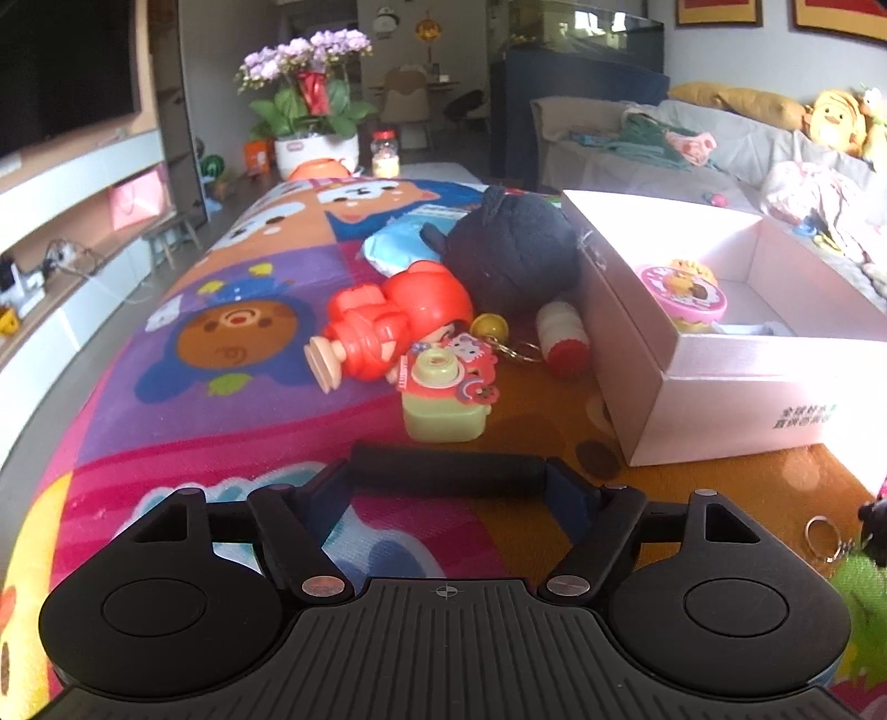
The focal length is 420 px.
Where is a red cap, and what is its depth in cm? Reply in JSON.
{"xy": [567, 359], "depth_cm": 20.6}
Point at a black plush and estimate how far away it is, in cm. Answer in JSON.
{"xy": [509, 260], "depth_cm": 21.5}
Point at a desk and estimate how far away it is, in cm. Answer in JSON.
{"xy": [184, 381], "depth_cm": 20.7}
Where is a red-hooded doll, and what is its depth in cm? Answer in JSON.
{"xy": [387, 332], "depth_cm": 19.0}
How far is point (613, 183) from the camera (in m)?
1.209
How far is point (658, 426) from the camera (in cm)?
14.7
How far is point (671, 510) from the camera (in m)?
0.085
